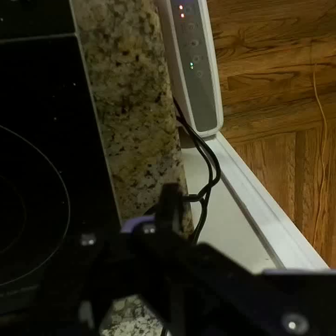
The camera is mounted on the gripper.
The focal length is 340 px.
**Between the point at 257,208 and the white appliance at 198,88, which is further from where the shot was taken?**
white appliance at 198,88

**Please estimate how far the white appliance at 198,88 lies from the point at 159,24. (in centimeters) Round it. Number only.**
53

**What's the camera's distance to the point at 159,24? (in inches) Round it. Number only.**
14

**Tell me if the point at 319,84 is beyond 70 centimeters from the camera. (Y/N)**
Y.

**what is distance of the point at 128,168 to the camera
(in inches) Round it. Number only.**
17

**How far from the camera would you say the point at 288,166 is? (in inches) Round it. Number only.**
66

